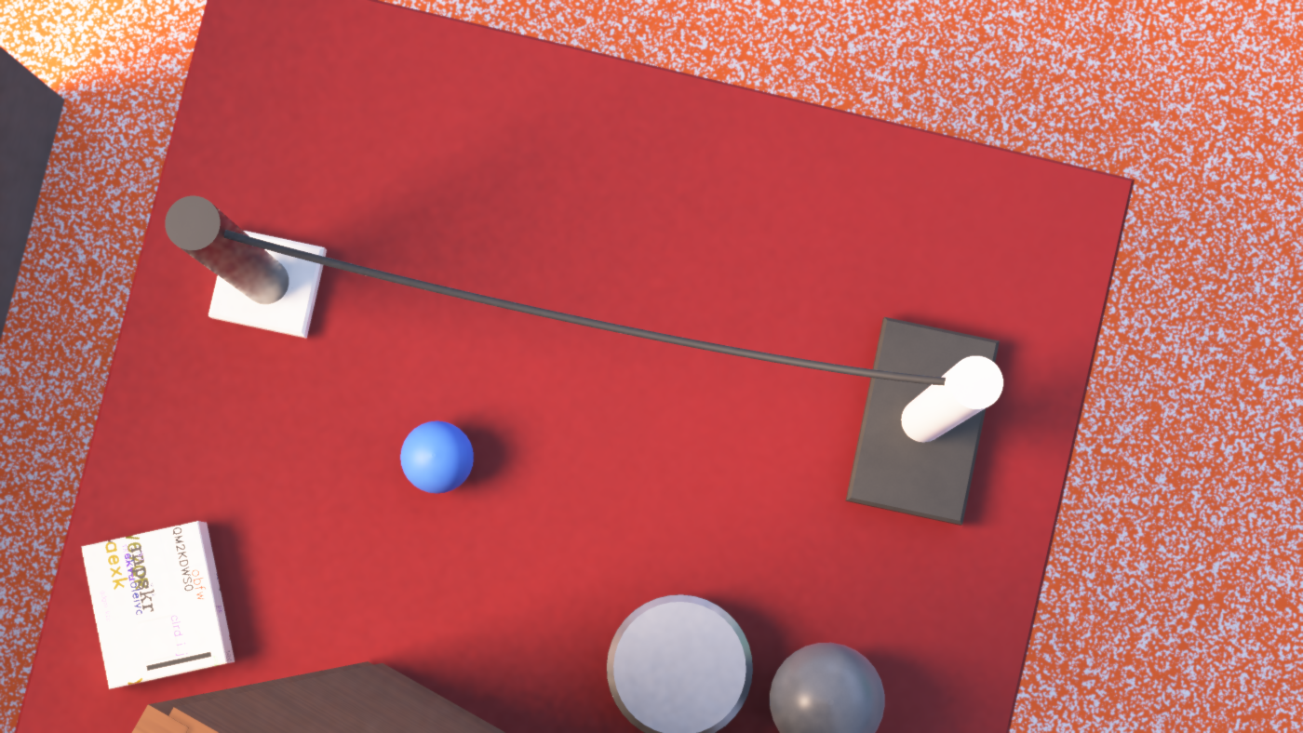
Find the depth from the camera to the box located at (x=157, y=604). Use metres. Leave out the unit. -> 1.49
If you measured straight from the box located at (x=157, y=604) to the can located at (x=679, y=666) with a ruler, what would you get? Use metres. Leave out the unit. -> 0.31
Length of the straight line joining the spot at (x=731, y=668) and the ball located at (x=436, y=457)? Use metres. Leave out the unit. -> 0.21
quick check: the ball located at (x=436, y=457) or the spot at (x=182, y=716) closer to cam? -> spot at (x=182, y=716)
